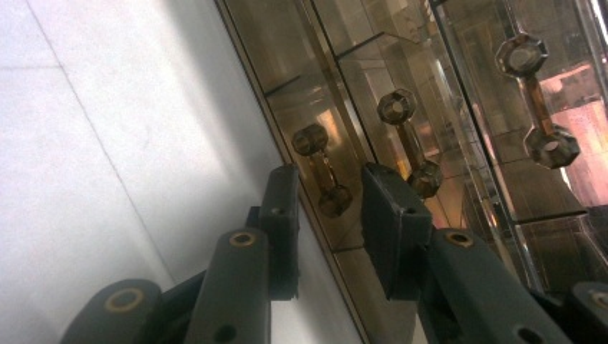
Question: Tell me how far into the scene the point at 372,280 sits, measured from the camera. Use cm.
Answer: 11.3 centimeters

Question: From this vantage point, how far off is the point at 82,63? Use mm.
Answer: 77 millimeters

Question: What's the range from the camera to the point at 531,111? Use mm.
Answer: 83 millimeters

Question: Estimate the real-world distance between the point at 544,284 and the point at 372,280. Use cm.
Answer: 5.1 centimeters

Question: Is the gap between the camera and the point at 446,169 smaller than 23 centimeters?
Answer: Yes

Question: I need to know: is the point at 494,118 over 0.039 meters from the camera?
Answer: Yes

